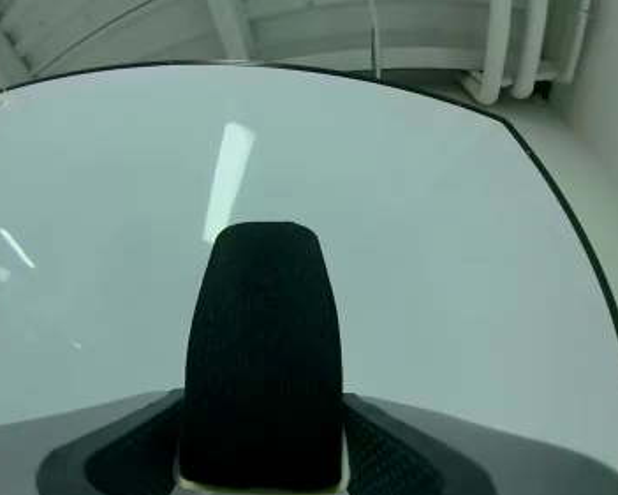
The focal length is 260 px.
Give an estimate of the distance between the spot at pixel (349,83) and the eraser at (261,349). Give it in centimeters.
39.0cm.
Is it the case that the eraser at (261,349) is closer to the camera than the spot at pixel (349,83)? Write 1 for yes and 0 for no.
1
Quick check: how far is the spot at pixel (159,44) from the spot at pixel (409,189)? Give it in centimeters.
172.6cm.
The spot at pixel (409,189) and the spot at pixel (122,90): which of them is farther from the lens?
The spot at pixel (122,90).
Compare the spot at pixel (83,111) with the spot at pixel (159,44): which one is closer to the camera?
The spot at pixel (83,111).
